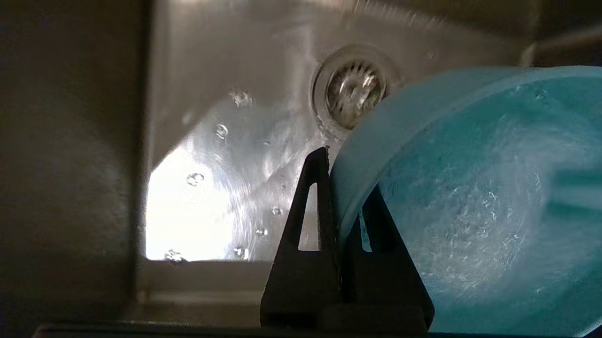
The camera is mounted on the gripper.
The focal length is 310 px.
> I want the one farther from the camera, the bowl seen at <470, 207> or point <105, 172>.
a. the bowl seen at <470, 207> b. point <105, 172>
b. point <105, 172>
